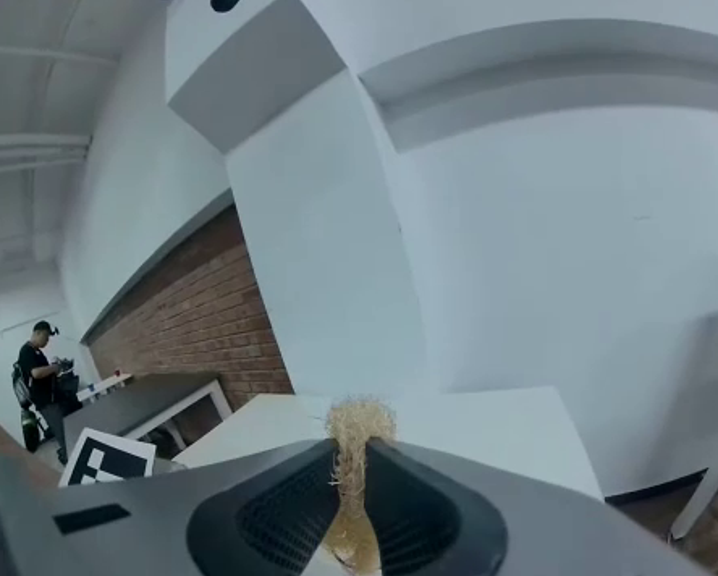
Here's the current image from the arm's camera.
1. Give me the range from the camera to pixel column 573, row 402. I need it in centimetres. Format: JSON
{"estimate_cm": 50.6}
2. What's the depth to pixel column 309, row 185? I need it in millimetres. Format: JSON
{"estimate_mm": 492}
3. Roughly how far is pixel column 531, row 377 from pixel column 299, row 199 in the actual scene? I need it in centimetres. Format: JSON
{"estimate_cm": 72.2}
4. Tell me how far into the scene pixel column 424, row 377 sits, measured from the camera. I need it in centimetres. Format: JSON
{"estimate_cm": 48.7}
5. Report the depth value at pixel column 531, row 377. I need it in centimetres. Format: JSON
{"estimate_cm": 54.6}
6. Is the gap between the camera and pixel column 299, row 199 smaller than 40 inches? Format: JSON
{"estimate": true}
